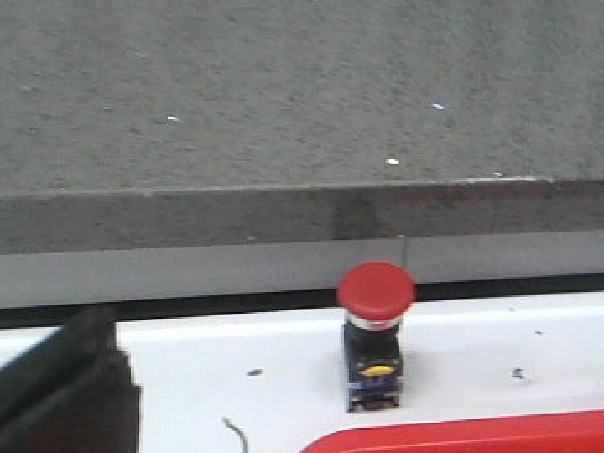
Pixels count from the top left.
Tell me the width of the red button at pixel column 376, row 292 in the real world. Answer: 38 mm wide.
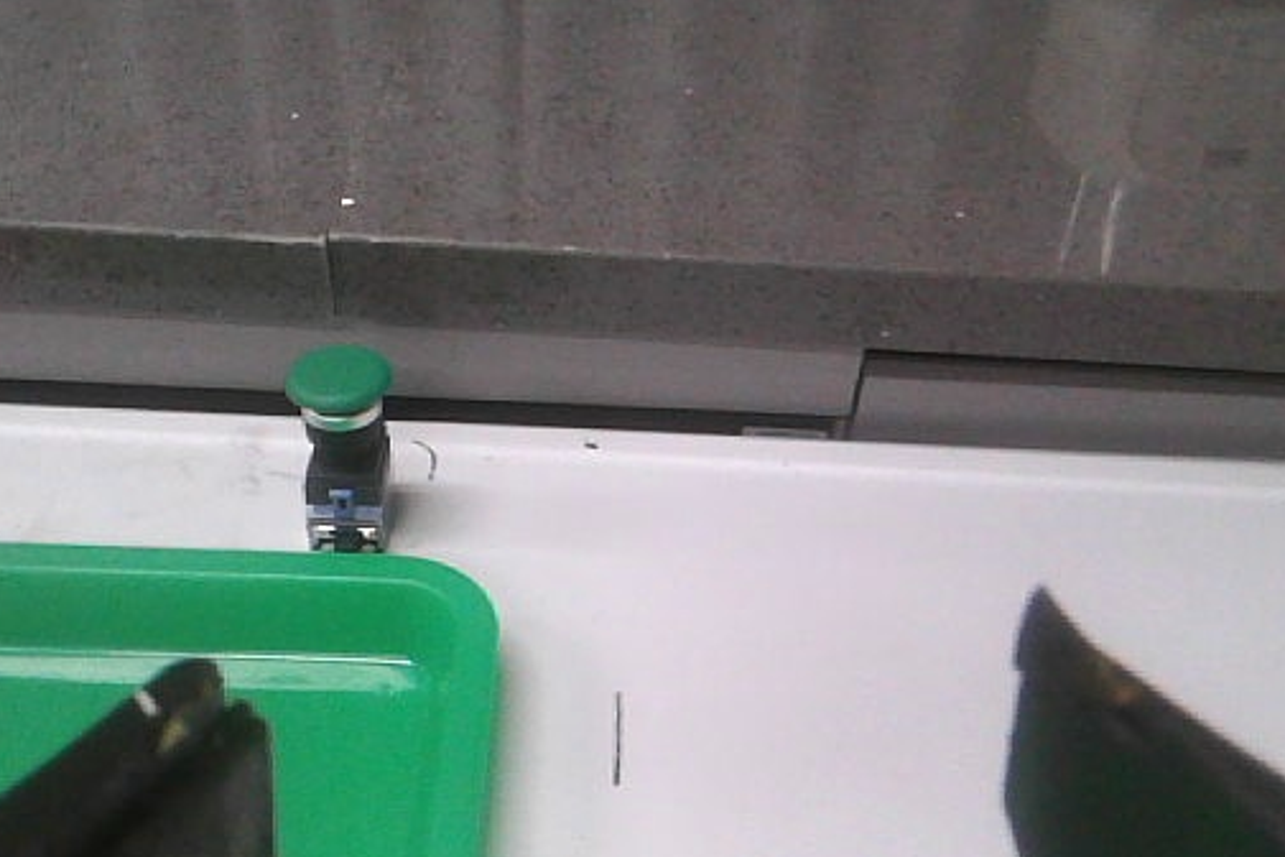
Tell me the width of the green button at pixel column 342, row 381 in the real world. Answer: 37 mm wide.
